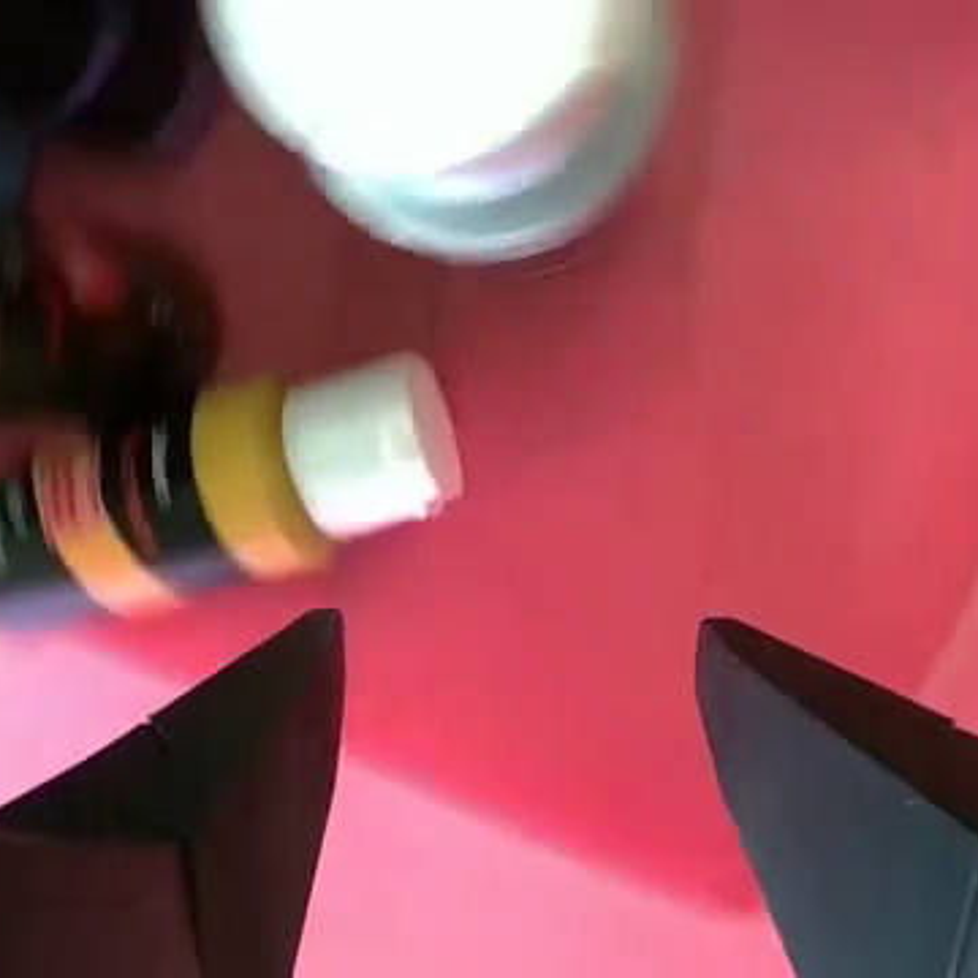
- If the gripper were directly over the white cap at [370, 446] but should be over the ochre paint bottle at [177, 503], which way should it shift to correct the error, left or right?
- Left.
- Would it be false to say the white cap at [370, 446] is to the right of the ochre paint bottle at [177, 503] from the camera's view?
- No.
